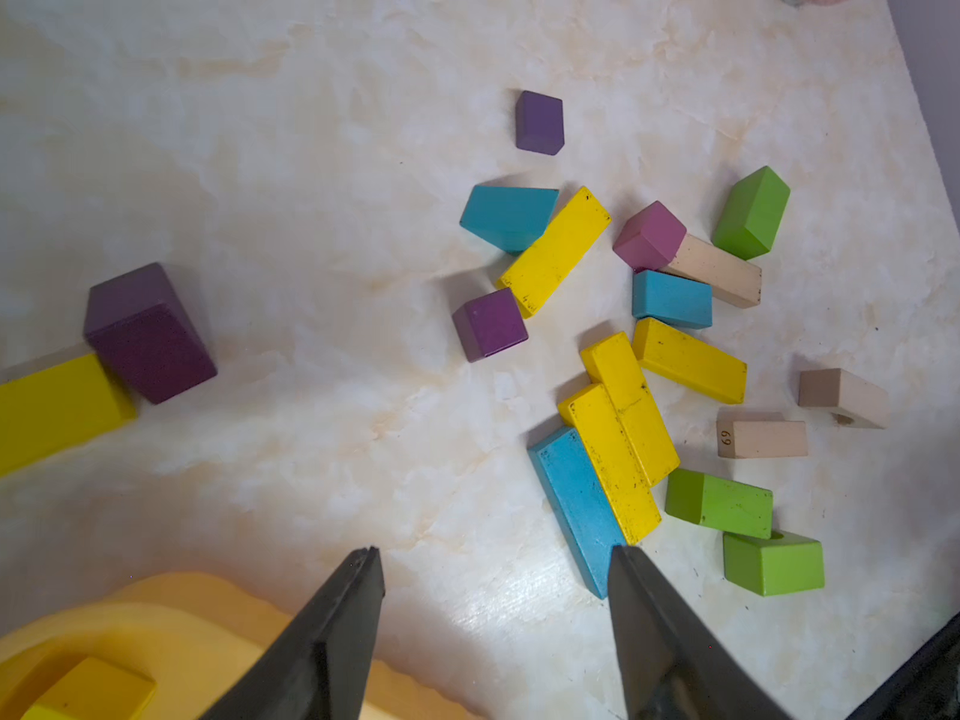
Prompt: After an up-down flip of the picture, where would the blue bar near (578, 506) sit relative to the dark purple block near (151, 336): right or left?
Response: Right.

Prompt: If the camera pans right, will the dark purple block near (151, 336) drift toward the middle of the frame?
Response: No.

Prompt: Scanning this image left to right, as in English, would you reach the outlying yellow bar near (18, 423) after or before the centre?
Response: Before.

Prompt: If this photo were rotated a quarter turn counterclockwise, would the outlying yellow bar near (18, 423) end up above or below the blue bar near (578, 506)?
Response: Below.

